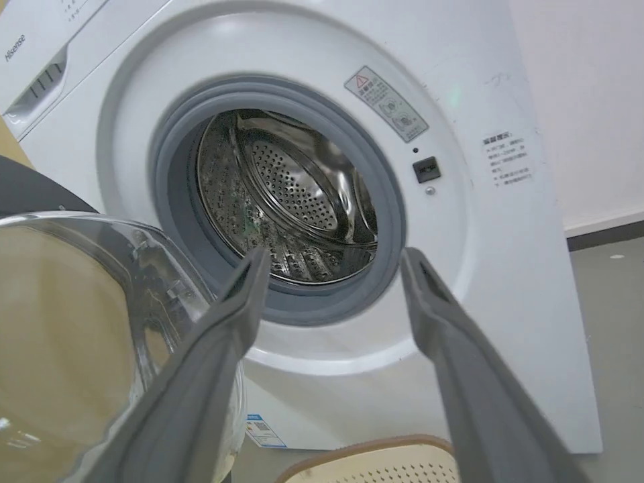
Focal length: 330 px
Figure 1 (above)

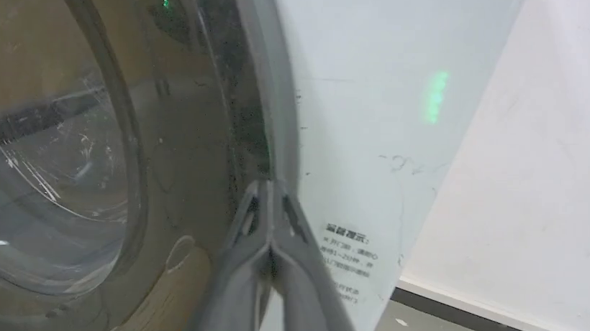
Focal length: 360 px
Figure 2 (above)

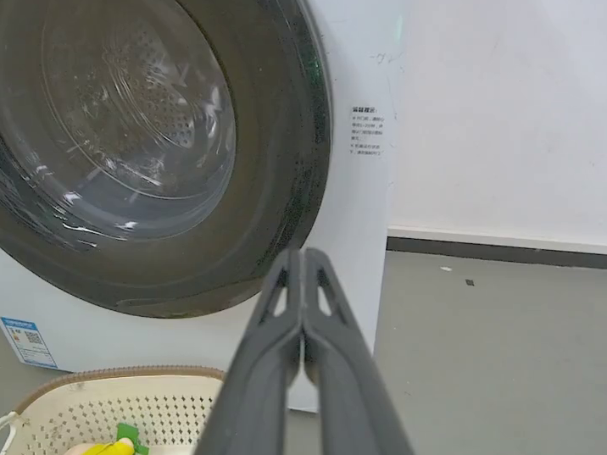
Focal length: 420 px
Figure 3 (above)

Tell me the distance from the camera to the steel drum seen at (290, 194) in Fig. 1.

771 mm

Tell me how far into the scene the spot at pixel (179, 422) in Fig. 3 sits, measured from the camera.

581 mm

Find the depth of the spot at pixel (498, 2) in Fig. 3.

755 mm

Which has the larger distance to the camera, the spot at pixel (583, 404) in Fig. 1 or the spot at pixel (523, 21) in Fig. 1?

the spot at pixel (523, 21) in Fig. 1

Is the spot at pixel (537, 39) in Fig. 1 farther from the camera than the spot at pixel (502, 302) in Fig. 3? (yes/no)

no

